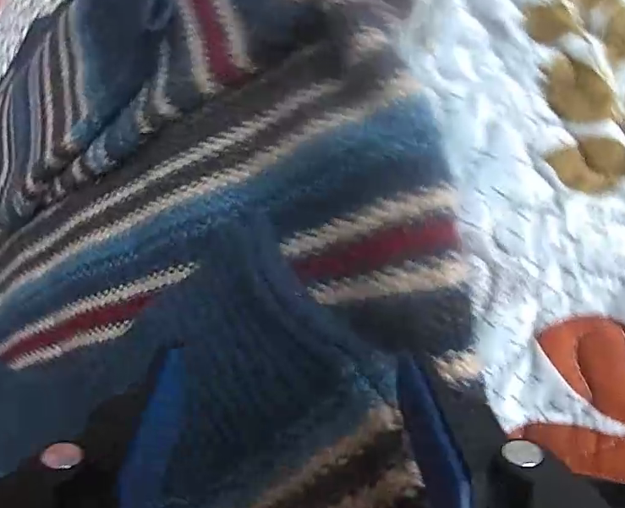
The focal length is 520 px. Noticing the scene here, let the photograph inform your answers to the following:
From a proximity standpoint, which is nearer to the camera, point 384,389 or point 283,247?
point 384,389

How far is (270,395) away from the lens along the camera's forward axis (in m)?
0.185

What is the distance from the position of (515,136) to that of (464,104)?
0.022 meters

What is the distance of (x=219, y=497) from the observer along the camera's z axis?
0.621 ft

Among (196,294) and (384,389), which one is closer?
(384,389)

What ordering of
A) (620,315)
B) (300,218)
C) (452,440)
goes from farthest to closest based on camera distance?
(300,218) → (620,315) → (452,440)

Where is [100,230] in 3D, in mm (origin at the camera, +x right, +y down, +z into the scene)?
(-126, -13, 290)

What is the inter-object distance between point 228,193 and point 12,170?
241mm

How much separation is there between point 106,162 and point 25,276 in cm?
13.4

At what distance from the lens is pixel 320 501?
0.517 feet

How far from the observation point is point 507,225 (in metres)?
0.157

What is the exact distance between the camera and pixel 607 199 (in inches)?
5.43

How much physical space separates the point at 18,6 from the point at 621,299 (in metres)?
0.627

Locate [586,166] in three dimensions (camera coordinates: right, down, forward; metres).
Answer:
(0.085, -0.026, 0.143)

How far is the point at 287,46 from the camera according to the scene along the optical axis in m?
0.203

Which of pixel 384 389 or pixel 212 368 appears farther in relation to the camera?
pixel 212 368

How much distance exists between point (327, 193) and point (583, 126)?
9.2 cm

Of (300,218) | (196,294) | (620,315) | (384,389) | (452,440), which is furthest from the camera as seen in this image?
(196,294)

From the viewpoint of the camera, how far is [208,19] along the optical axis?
0.776 feet

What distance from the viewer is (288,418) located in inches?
6.94

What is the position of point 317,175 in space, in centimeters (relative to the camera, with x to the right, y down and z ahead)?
(0.2, -2.9, 18.9)

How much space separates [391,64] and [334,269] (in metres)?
0.073

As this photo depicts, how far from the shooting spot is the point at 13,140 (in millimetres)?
363
